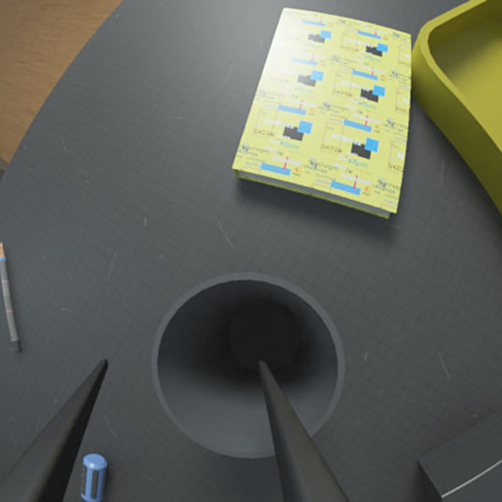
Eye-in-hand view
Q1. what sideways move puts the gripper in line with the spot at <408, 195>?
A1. 6.6 in to the right

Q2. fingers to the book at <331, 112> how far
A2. 8.1 in

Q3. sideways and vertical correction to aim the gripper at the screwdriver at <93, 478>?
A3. 3.9 in to the left; 7.6 in down

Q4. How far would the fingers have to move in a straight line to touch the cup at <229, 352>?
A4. 4.3 in

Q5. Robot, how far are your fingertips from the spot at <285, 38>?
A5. 10.6 in

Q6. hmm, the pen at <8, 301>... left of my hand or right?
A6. left

